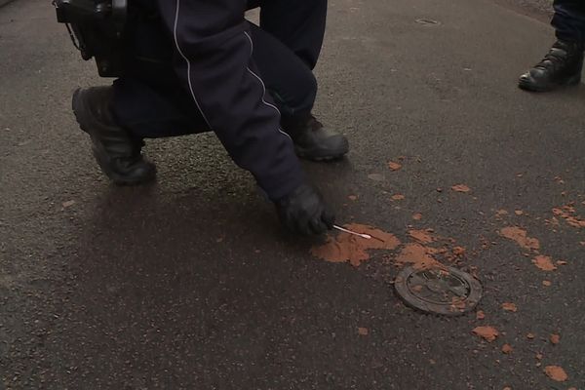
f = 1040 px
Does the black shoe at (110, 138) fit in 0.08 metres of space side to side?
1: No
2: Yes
1
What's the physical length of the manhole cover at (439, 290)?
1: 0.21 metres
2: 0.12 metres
1
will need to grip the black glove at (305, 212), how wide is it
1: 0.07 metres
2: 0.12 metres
2
